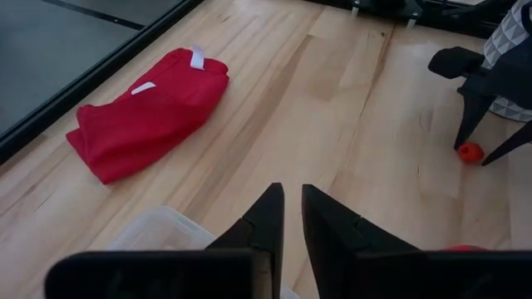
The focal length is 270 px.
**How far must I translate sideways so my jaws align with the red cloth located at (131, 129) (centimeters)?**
17.4 centimeters left

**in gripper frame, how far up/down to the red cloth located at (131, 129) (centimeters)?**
2.8 centimeters down

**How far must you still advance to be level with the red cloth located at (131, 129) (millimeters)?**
Approx. 214 millimeters

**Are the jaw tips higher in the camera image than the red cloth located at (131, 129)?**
No

